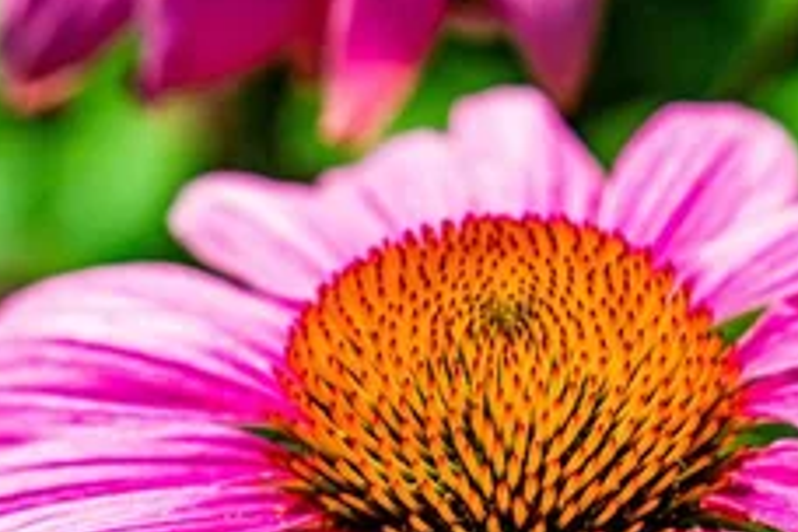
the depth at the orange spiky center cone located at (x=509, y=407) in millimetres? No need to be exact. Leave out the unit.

246

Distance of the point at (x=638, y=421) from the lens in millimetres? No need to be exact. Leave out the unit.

248

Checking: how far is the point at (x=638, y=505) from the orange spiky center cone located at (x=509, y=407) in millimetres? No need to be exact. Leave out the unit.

11

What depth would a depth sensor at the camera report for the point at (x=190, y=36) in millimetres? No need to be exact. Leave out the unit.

287

